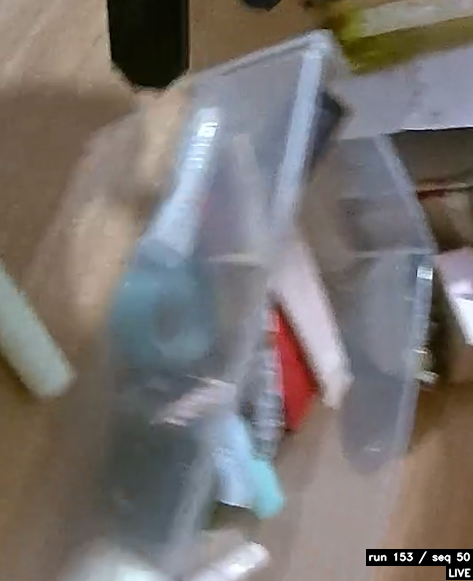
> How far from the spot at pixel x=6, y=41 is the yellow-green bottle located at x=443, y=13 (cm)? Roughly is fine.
32 centimetres
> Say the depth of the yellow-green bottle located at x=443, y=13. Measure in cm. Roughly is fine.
36 centimetres
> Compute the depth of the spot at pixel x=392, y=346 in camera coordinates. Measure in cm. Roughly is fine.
30 centimetres
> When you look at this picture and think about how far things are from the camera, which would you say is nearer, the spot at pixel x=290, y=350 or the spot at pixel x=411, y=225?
the spot at pixel x=290, y=350
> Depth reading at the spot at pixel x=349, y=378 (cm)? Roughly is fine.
31 centimetres
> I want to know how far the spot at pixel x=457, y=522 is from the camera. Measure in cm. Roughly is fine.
34 centimetres
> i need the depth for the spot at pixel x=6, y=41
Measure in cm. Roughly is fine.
18 centimetres
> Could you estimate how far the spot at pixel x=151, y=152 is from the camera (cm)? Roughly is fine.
24 centimetres
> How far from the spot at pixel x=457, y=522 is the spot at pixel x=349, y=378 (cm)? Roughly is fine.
15 centimetres
